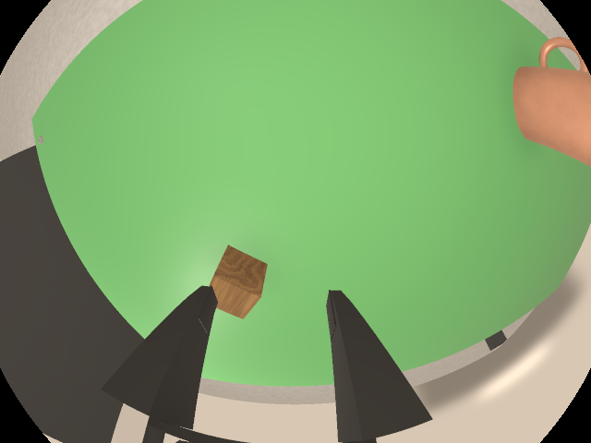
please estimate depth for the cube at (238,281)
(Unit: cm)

14.3 centimeters

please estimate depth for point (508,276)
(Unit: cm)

19.7 centimeters

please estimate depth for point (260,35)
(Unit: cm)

9.0 centimeters

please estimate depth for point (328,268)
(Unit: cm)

17.8 centimeters

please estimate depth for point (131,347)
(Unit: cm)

40.5 centimeters

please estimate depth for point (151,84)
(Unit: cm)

10.1 centimeters

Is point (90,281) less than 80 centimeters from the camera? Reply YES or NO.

YES

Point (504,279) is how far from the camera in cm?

19.9 centimeters

